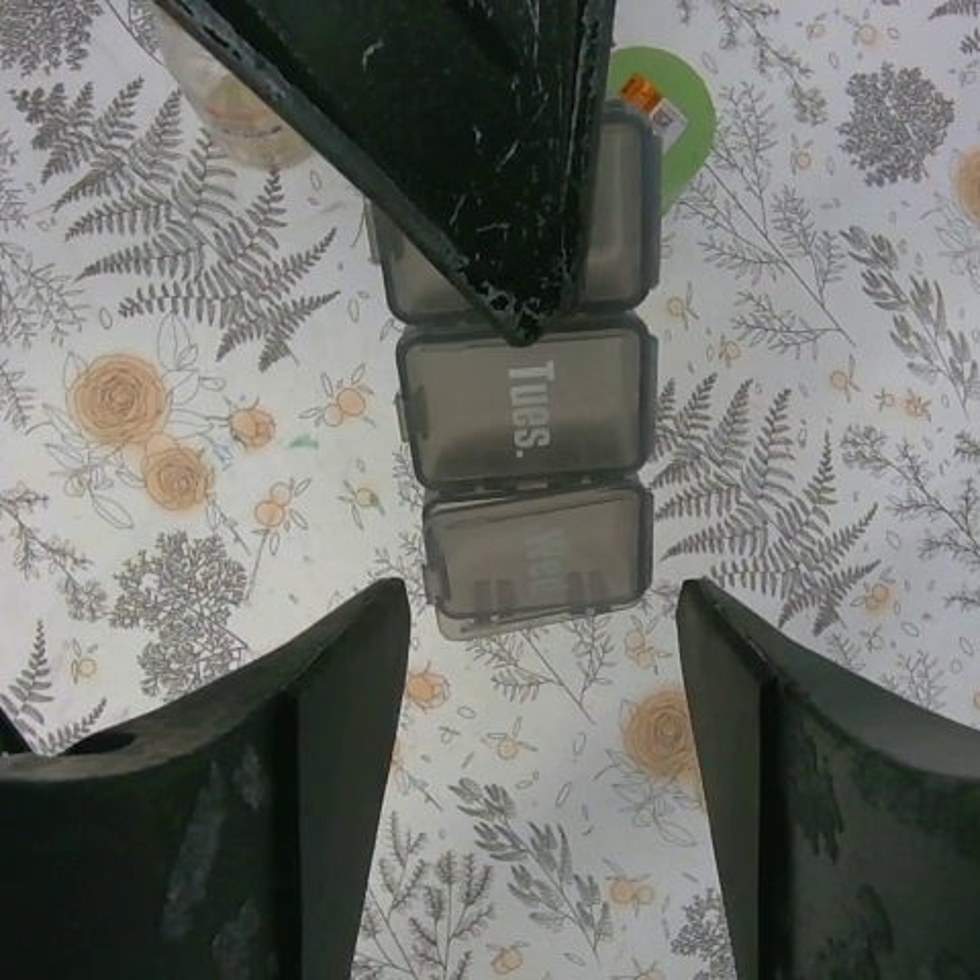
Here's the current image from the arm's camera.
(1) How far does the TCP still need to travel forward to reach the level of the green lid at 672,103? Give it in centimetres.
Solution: about 19 centimetres
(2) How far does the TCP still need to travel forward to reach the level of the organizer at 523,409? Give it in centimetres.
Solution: about 1 centimetre
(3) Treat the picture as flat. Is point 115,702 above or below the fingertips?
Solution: below
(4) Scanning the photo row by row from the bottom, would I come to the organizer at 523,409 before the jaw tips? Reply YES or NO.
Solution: NO
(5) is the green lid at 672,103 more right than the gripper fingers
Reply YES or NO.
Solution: YES
